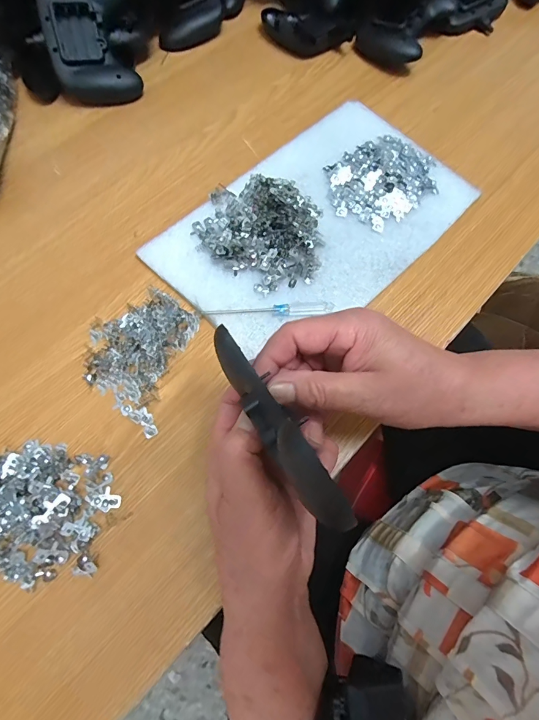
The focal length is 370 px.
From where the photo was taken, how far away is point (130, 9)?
424 mm

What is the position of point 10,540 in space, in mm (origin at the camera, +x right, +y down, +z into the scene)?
(-188, 130, 265)

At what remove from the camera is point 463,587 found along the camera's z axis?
0.259 m

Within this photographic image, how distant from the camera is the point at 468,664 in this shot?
21.1 centimetres

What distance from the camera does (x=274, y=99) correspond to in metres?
0.439

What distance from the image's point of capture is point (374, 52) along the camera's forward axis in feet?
1.494

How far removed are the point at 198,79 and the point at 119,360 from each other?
0.362 m

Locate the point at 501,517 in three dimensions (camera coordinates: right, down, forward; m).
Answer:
(0.182, 0.124, 0.287)

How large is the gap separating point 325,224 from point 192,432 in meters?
0.236

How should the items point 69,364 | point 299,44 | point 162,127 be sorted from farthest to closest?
point 299,44, point 162,127, point 69,364

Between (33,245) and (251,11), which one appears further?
(251,11)

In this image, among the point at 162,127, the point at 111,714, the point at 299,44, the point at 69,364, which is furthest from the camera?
the point at 299,44

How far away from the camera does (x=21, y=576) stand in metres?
0.261

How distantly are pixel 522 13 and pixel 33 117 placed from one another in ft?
2.158

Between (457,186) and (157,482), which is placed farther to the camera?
(457,186)

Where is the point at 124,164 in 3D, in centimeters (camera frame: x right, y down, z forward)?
(-15.7, -21.1, 39.6)

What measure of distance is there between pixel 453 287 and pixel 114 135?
400 millimetres

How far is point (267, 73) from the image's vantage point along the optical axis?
17.79 inches

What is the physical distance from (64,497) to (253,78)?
19.53 inches

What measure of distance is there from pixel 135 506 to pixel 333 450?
0.525ft

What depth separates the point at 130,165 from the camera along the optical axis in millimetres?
395

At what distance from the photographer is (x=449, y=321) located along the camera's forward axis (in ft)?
1.125

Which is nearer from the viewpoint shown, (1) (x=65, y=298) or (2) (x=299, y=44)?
(1) (x=65, y=298)
